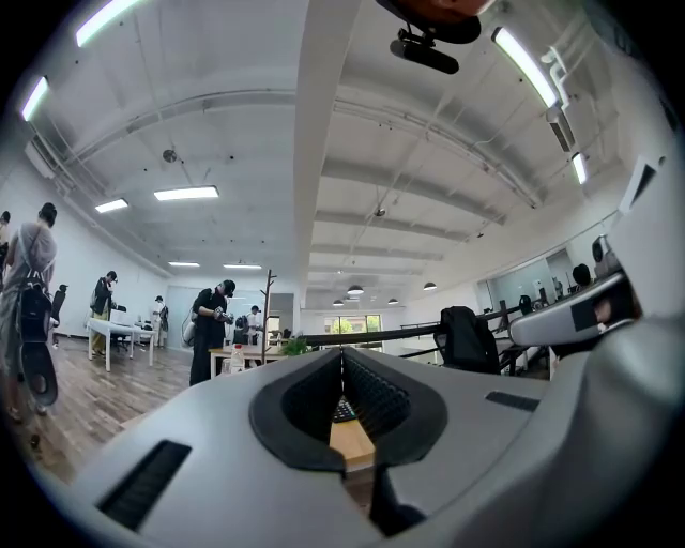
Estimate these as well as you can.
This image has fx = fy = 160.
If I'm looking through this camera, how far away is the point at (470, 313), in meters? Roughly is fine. 1.35 m
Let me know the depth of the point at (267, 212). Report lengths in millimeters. 3738 mm
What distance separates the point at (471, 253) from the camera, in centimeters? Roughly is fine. 542 cm
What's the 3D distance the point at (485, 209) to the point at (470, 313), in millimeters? 4399 mm
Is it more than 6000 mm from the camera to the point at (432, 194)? No
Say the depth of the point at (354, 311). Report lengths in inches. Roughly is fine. 267 in
